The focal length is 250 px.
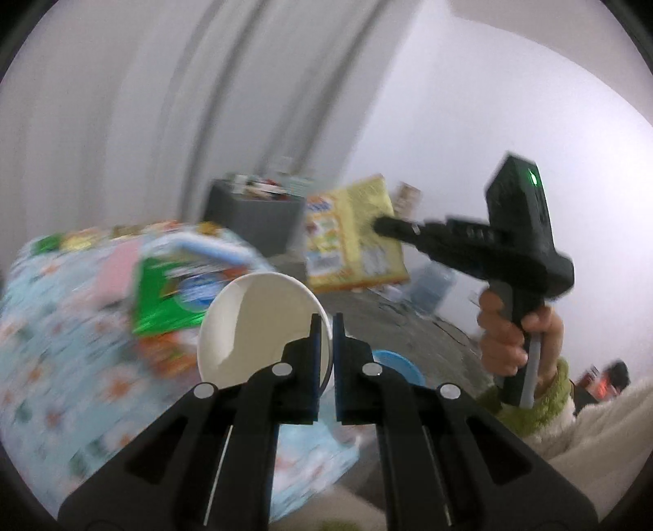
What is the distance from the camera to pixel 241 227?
1316mm

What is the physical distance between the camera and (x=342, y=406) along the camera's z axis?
0.218ft

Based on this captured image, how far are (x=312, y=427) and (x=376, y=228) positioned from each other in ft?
0.768

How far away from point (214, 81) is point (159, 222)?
2.663 ft

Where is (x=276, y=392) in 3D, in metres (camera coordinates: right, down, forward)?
(-0.016, 0.041, 0.069)

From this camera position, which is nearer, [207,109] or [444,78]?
[207,109]

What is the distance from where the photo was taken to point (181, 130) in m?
0.907

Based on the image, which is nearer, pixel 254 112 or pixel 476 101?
pixel 254 112

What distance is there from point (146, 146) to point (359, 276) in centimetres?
115.4

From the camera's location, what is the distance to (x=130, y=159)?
783 mm

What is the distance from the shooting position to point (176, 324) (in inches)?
9.22

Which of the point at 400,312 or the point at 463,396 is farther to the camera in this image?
the point at 400,312

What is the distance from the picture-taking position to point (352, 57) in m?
1.409

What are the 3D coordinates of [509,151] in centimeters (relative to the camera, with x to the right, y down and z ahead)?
(142.3, -84.5, 144.5)

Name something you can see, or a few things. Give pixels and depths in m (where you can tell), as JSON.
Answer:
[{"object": "white paper cup", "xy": [261, 327], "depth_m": 0.143}, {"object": "light blue patterned cloth", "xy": [61, 347]}, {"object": "yellow package", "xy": [351, 237], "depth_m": 0.225}]

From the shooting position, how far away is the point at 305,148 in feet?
5.737

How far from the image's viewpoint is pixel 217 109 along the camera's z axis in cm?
97.8

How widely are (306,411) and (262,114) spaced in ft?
5.210
